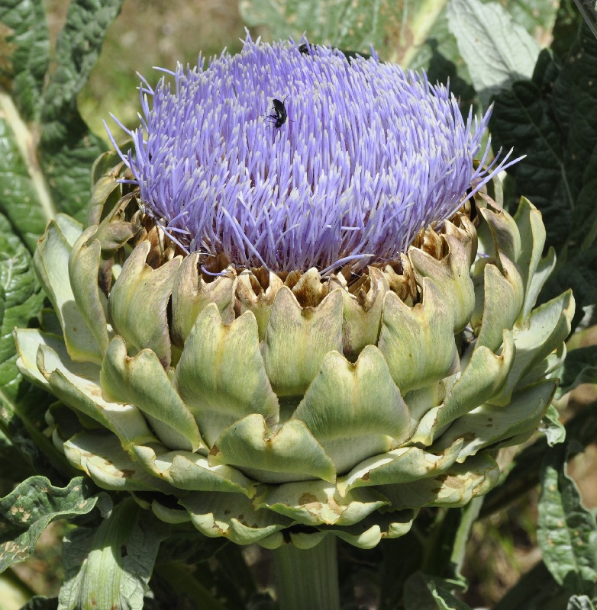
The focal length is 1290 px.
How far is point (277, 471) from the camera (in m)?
0.289
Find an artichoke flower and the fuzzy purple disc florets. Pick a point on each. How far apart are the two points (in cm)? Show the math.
Artichoke flower: at (297, 303), depth ≈ 28.4 cm
Fuzzy purple disc florets: at (303, 160), depth ≈ 30.1 cm
Gap across the image ≈ 3.4 cm
Depth gap = 30.1 - 28.4 = 1.7 cm
Distance = sqrt(gap across the image^2 + depth gap^2) = sqrt(3.4^2 + 1.7^2) = 3.8 cm
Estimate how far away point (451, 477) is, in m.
0.303
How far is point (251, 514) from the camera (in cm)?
29.6
